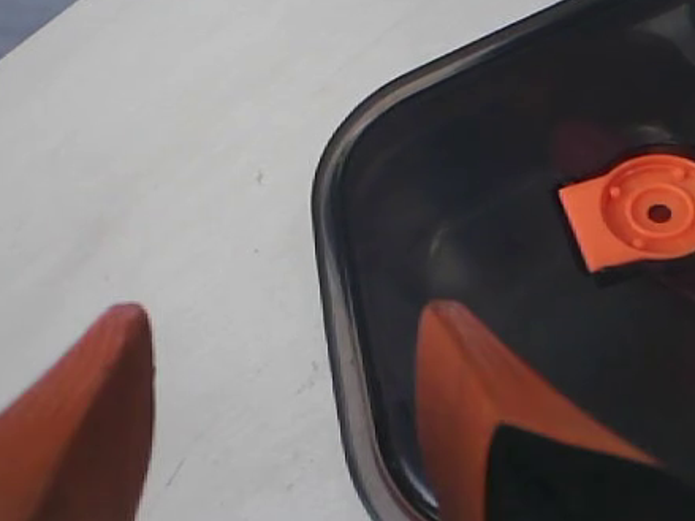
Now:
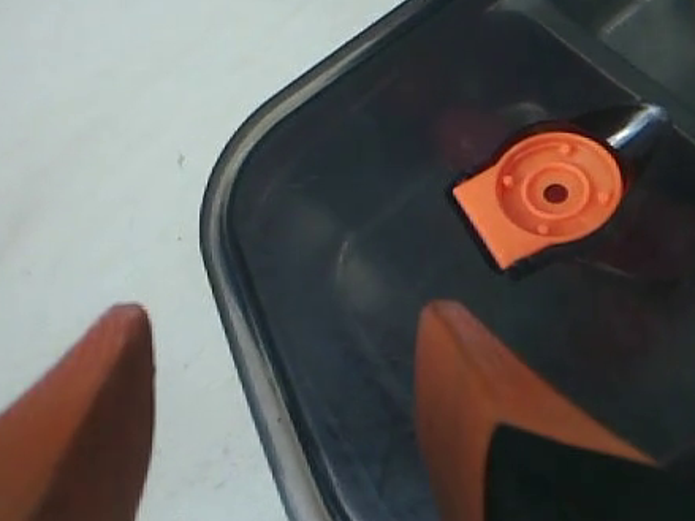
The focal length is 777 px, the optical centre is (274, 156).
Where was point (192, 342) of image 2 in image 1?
[264, 349]
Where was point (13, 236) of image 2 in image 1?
[94, 243]
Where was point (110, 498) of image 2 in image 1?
on the gripper
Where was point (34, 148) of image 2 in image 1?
[117, 161]
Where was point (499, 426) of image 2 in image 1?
on the gripper
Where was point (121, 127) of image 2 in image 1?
[202, 144]
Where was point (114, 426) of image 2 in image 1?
on the gripper
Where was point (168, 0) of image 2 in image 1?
[252, 28]
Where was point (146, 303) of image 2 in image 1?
[220, 310]
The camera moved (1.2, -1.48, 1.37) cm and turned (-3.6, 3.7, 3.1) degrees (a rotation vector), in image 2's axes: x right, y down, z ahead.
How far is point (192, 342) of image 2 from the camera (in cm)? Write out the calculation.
Same point in image 1: (264, 349)
Lens distortion: small
Corrected for the turn = (264, 349) rotated by (3.6, -3.7, -3.1) degrees = (223, 300)
Shift in y = 300 - 342 = -42 px
Pixels from centre = 300 - 156 = 144 px
Depth = (focal length * move down - pixels from centre * move ahead) / shift = (777 * (-1.48) - 144 * 1.37) / (-42) = (-1149.96 - 197.28) / (-42) = -1347.24 / (-42) = 32.1 cm
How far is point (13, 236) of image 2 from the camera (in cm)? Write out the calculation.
Same point in image 1: (94, 243)
Lens distortion: small
Corrected for the turn = (94, 243) rotated by (3.6, -3.7, -3.1) degrees = (45, 206)
Shift in x = 45 - 13 = 32 px
Pixels from centre = 45 - 274 = -229 px
Depth = (focal length * move right - pixels from centre * move ahead) / shift = (777 * 1.2 - (-229) * 1.37) / 32 = (932.4 - (-313.73)) / 32 = 1246.13 / 32 = 38.9 cm
